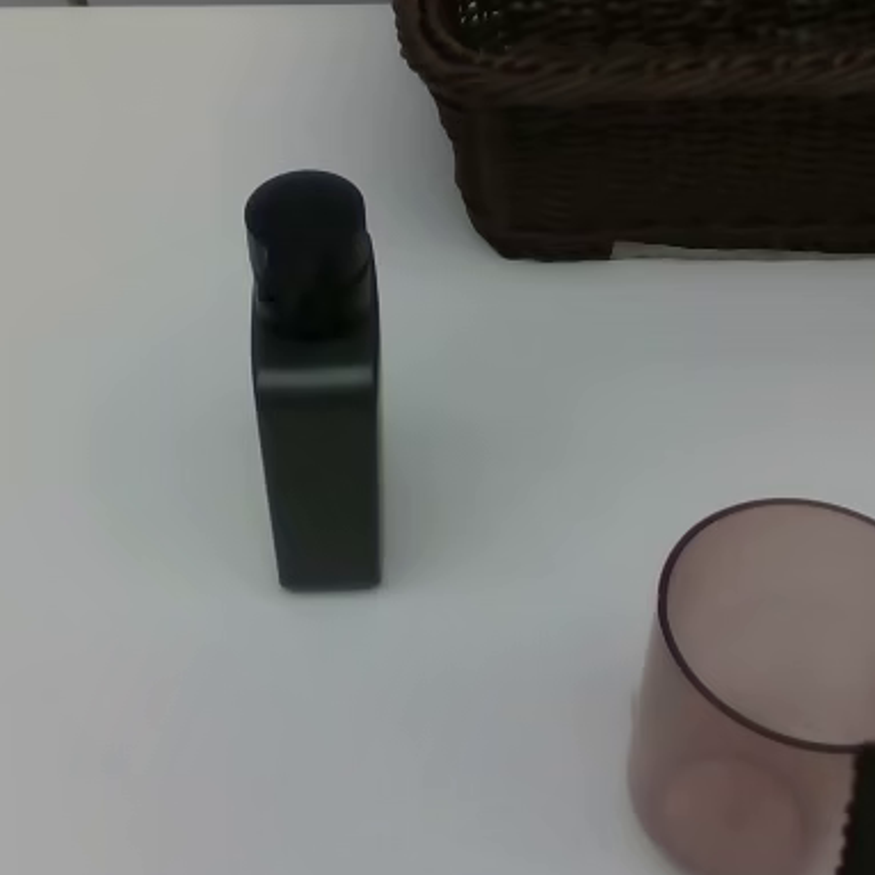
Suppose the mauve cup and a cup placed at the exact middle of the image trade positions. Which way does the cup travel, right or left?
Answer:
Right.
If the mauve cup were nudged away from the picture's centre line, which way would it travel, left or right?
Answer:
Right.
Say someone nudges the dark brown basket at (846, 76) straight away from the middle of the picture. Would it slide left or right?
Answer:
Right.
